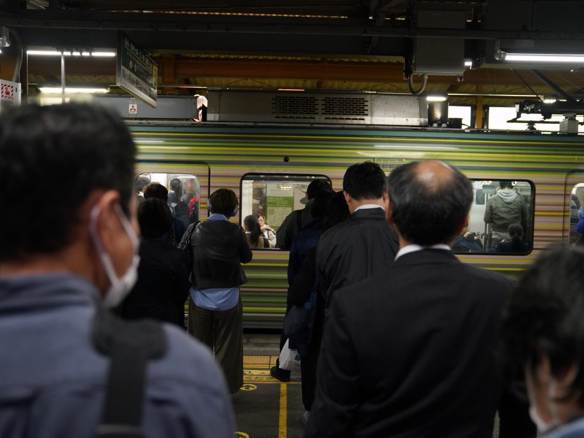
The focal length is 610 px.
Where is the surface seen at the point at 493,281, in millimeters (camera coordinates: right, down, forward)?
(647, 202, 1960)

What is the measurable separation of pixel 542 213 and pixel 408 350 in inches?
258

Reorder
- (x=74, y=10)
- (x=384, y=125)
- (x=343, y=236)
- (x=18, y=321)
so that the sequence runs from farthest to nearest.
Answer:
(x=384, y=125), (x=74, y=10), (x=343, y=236), (x=18, y=321)

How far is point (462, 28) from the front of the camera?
19.5ft

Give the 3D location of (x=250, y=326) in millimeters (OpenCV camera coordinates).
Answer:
(-529, 1388, 7824)

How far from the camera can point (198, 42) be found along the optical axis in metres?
6.87

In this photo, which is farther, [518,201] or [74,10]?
[518,201]

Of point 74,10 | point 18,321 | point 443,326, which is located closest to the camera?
point 18,321

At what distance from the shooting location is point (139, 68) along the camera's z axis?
6.44m

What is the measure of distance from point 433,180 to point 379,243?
4.65ft

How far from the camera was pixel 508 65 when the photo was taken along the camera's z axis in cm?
644

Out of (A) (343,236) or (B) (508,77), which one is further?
(B) (508,77)

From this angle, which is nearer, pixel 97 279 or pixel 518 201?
pixel 97 279

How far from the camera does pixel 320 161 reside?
25.1 ft

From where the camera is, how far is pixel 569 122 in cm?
791

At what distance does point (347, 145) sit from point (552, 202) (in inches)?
107

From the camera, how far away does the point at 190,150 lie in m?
7.67

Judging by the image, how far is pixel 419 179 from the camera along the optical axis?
2.10 m

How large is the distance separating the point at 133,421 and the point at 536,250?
7.78 metres

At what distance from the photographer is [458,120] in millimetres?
7938

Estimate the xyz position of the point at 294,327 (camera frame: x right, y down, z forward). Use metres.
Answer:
(0.02, 0.77, 4.34)

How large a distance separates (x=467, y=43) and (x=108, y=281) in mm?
6679

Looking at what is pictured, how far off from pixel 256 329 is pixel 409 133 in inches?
129
